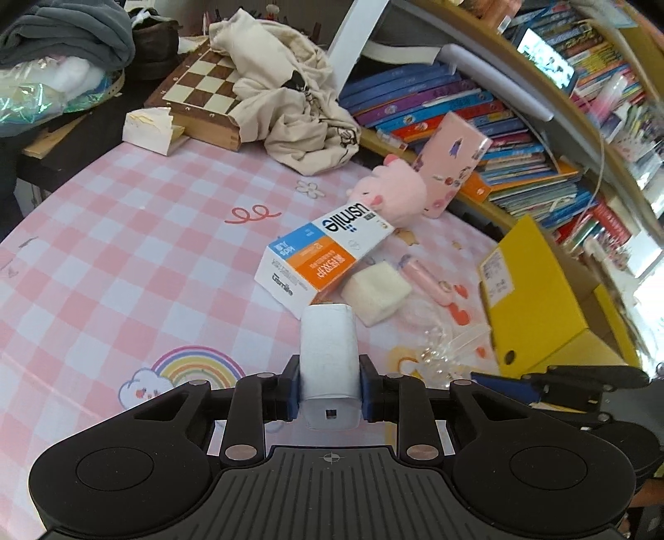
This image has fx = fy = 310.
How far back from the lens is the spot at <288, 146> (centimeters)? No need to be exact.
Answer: About 38 cm
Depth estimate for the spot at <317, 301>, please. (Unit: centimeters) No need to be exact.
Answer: About 24 cm
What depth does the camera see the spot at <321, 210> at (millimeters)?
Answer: About 353 mm
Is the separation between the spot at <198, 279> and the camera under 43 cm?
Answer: Yes
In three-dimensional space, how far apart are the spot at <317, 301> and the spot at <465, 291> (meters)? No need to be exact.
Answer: About 0.23 m
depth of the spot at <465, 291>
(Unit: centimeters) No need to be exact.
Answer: About 38 cm
